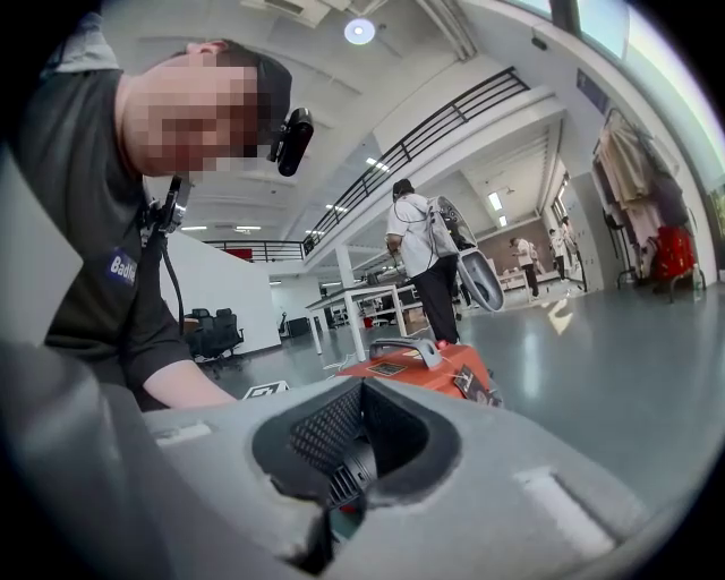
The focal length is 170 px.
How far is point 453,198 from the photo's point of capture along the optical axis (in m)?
3.627

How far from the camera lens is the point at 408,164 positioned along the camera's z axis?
8.380 feet

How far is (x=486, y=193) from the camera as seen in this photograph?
3295 millimetres

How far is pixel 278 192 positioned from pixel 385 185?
217.00 inches

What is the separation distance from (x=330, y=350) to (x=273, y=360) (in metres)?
0.980

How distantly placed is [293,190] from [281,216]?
1.849m

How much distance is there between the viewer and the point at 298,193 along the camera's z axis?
6069 millimetres

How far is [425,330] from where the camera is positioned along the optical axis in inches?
92.68

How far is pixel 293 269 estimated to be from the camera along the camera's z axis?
5858 mm

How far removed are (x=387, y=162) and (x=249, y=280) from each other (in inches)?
164.65

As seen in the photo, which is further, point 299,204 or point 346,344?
point 299,204

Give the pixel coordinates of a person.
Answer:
(419, 261)

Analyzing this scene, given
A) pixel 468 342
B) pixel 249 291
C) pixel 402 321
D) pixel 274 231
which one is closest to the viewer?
pixel 468 342

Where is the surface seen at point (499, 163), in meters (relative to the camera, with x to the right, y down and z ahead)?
(2.619, -2.528, 2.351)

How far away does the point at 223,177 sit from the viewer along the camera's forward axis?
171.41 inches

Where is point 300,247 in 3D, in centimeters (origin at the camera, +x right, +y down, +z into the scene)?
(-256.8, -179.7, 645.3)

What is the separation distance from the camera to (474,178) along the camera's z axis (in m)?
2.816
